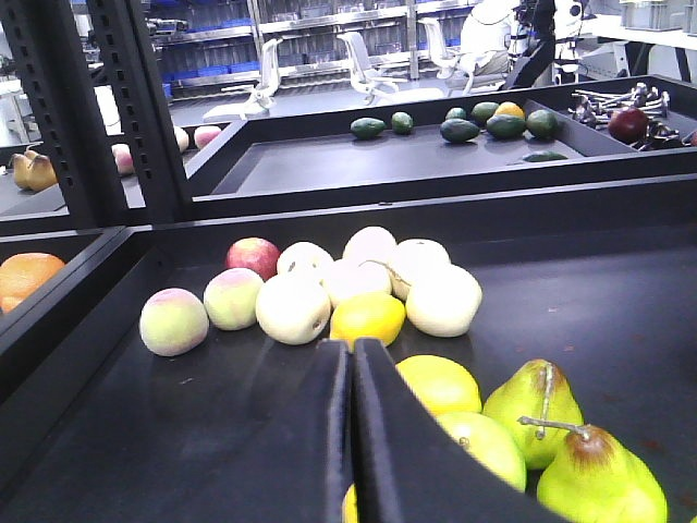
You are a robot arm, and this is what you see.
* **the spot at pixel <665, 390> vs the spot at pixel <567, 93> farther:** the spot at pixel <567, 93>
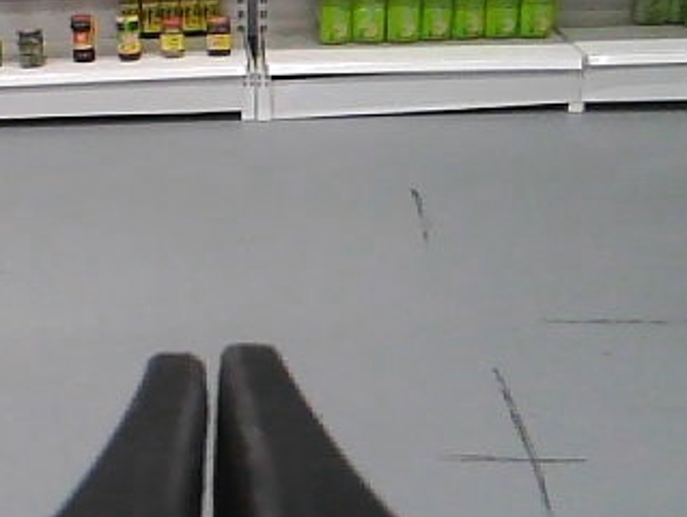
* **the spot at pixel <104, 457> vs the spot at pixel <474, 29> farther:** the spot at pixel <474, 29>
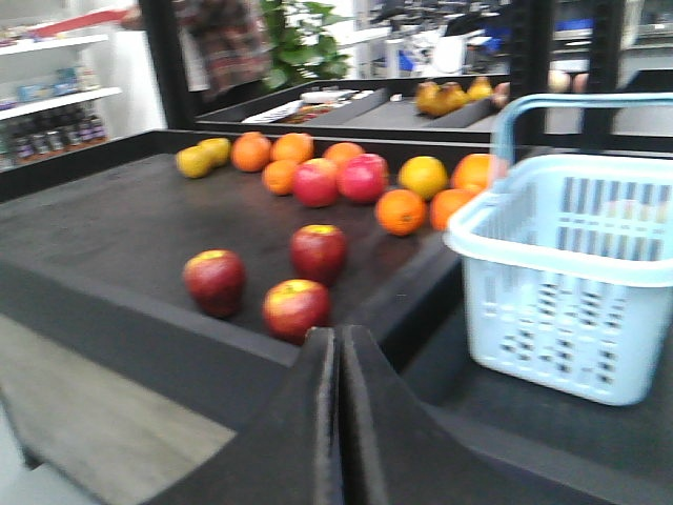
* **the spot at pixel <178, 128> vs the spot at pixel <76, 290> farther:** the spot at pixel <178, 128>
